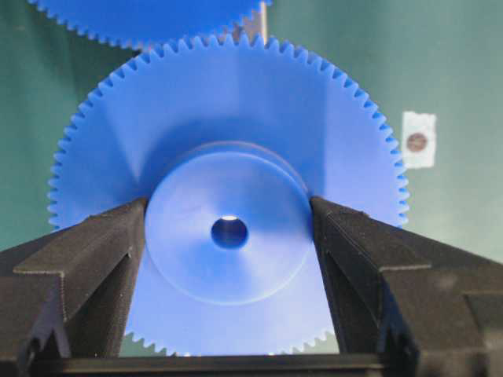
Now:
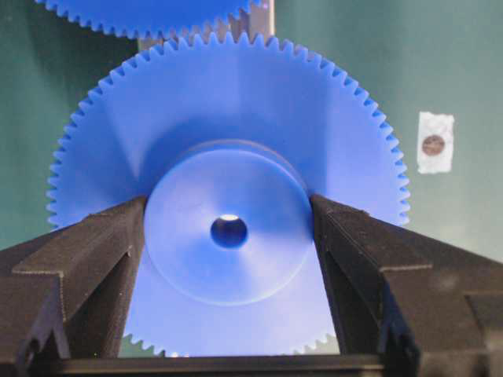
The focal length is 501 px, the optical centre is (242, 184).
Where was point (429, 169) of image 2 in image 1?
[413, 164]
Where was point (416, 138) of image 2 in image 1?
[401, 136]
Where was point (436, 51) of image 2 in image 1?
[417, 54]
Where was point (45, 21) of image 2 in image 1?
[54, 28]
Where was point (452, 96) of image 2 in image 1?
[433, 97]
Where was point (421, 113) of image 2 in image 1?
[405, 113]
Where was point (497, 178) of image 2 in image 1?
[477, 173]
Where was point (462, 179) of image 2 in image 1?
[444, 174]
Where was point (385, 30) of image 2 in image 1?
[370, 35]
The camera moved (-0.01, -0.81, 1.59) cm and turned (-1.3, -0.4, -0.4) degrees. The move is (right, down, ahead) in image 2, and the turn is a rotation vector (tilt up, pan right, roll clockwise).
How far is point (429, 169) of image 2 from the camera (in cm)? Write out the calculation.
Same point in image 1: (413, 164)
Lens distortion: small
Corrected for the turn = (413, 164) rotated by (1.3, 0.4, 0.4) degrees = (417, 154)
Disparity in y = 154 - 169 = -15 px
Pixels from centre = 154 - 184 = -30 px
Depth = (focal length * move down - pixels from centre * move ahead) / disparity = (501 * (-0.81) - (-30) * 1.59) / (-15) = (-405.81 - (-47.7)) / (-15) = -358.11 / (-15) = 23.9 cm
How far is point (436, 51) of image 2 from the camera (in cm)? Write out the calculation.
Same point in image 1: (417, 54)
Lens distortion: small
Corrected for the turn = (417, 54) rotated by (1.3, 0.4, 0.4) degrees = (423, 43)
Disparity in x = 423 - 436 = -13 px
Pixels from centre = 423 - 242 = 181 px
Depth = (focal length * move right - pixels from centre * move ahead) / disparity = (501 * (-0.01) - 181 * 1.59) / (-13) = (-5.01 - 287.79) / (-13) = -292.8 / (-13) = 22.5 cm
